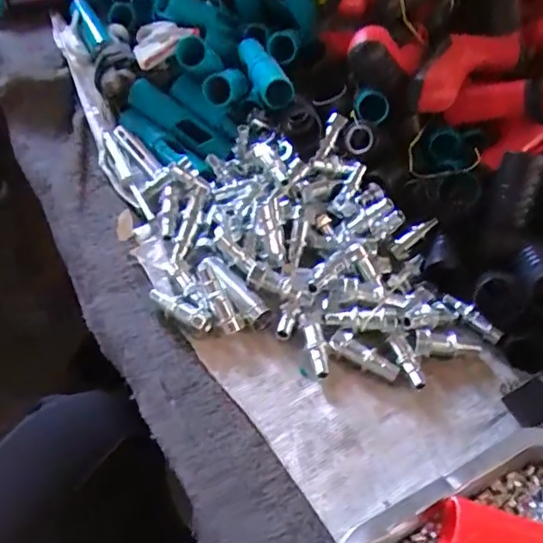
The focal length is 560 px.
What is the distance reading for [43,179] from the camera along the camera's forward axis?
0.55m

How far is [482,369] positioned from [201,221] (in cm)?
25.2

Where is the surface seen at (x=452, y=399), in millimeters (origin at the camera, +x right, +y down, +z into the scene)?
(132, 93, 407)

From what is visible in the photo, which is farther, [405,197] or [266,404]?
[405,197]

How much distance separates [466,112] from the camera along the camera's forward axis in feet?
1.72

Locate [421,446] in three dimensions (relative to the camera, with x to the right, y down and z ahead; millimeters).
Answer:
(101, 118, 376)

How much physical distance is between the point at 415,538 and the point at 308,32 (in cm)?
49.4

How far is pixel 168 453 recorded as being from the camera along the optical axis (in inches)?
14.15

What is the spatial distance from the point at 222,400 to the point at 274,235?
0.14 metres

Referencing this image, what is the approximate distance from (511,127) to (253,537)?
41.9 cm

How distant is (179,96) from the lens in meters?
0.58

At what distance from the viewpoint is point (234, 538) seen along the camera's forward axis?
1.060ft

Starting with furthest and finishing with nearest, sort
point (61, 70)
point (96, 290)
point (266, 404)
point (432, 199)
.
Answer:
1. point (61, 70)
2. point (432, 199)
3. point (96, 290)
4. point (266, 404)

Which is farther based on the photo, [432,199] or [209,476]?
[432,199]

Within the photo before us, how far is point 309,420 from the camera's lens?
1.238 ft

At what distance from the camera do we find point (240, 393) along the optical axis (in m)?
0.39

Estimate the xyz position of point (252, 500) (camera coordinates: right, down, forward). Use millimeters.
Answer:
(-12, 138, 335)

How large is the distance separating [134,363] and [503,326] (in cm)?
28.2

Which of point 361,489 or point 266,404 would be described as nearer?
point 361,489

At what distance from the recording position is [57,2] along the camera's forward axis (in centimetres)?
70.0

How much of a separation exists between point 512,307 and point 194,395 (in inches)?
9.86

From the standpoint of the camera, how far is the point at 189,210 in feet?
1.58

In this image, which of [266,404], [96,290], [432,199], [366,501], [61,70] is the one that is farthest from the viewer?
[61,70]
